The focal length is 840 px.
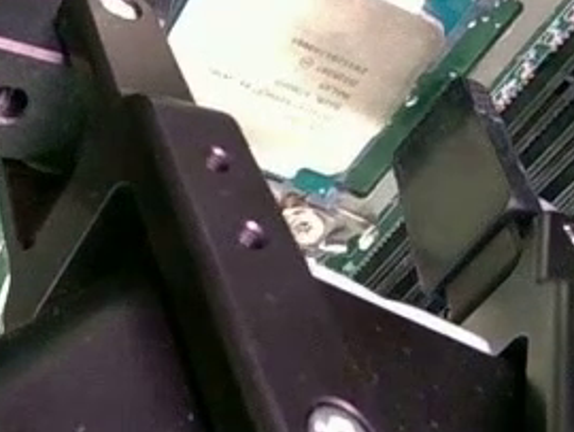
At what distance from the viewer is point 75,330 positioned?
0.230ft

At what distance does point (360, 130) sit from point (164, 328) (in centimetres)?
9.0

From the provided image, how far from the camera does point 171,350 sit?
73 millimetres

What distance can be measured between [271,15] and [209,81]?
1.7cm

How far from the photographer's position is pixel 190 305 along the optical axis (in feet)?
0.241

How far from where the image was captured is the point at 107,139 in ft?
0.303

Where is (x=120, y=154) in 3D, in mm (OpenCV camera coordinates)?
(-18, -7, 88)

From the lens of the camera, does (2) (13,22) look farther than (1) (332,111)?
No

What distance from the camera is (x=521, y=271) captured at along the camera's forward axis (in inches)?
4.48

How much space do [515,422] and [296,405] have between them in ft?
0.109

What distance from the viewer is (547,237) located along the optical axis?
116 millimetres

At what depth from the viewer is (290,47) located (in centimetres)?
14.5

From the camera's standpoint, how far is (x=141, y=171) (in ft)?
0.276

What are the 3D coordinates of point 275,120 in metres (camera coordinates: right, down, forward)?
(-0.002, -0.018, 0.156)

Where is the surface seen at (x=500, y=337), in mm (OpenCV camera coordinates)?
(26, 15, 109)

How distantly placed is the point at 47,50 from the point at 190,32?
42 millimetres

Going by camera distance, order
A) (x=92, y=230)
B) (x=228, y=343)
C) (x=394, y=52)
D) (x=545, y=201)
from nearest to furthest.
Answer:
(x=228, y=343) → (x=92, y=230) → (x=394, y=52) → (x=545, y=201)

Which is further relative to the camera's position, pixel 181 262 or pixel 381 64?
pixel 381 64

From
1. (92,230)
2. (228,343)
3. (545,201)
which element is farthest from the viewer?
(545,201)

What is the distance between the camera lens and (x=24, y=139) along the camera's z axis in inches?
4.23

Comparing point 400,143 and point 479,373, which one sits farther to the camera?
point 400,143

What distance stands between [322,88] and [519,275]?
0.054 m
